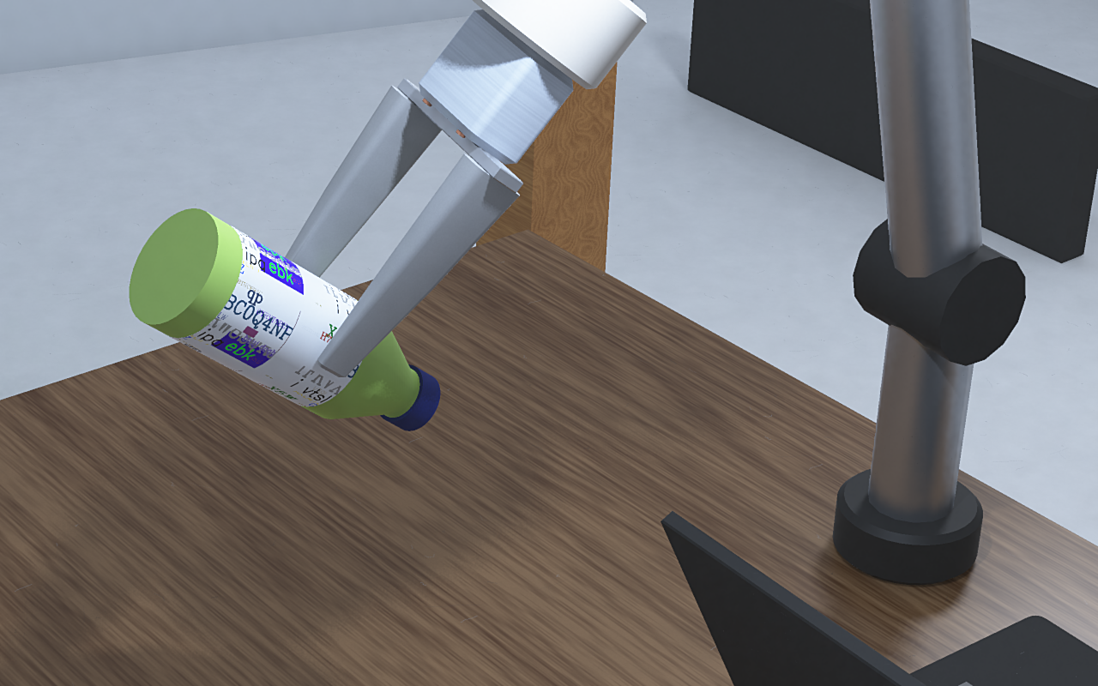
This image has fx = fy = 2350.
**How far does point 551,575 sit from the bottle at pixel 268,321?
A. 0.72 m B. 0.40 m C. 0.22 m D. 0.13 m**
B.

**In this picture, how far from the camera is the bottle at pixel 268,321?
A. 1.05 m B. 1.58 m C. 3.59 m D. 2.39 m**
A.

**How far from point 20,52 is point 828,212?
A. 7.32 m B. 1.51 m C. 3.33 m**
B.

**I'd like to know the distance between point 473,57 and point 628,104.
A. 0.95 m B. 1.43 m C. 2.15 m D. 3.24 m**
D.

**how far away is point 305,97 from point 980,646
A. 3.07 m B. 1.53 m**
A.

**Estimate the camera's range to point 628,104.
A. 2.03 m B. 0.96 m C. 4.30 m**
C.

